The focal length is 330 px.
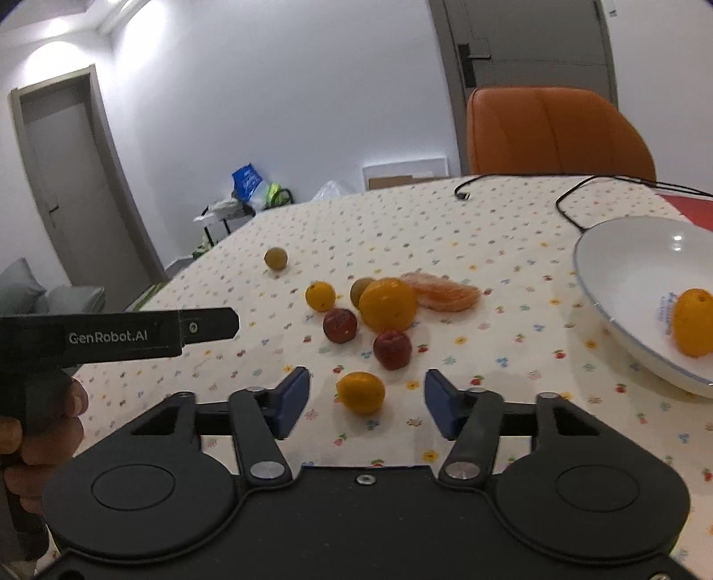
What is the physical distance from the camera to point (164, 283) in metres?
2.380

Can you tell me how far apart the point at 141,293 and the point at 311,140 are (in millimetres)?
1916

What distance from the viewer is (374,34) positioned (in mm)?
1280

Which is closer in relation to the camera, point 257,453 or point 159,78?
point 257,453

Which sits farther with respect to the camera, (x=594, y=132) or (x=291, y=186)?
(x=291, y=186)

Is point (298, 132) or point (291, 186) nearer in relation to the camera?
point (298, 132)

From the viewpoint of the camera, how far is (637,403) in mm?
129

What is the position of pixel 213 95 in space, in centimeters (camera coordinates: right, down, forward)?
(-96.3, -124.8, 165.4)

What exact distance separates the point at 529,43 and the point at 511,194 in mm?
1366

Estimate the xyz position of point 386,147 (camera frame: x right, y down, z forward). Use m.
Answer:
(0.105, -0.771, 1.620)

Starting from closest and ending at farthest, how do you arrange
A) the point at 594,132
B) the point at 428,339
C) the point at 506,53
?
1. the point at 428,339
2. the point at 594,132
3. the point at 506,53

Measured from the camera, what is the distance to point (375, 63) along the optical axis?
1.372 m

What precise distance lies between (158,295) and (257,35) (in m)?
1.801

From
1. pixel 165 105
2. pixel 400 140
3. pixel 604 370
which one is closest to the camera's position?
pixel 604 370

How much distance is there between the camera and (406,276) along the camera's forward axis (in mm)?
250

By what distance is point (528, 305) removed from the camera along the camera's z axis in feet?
0.724

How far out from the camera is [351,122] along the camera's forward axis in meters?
1.588

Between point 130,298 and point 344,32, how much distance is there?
244.0cm

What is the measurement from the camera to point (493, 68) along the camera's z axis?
1224 mm

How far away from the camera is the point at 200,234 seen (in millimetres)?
2309

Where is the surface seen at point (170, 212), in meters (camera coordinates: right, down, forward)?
(-1.575, -0.658, 2.281)

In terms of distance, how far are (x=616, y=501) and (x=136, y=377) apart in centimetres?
33.3

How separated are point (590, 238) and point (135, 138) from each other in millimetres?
2927
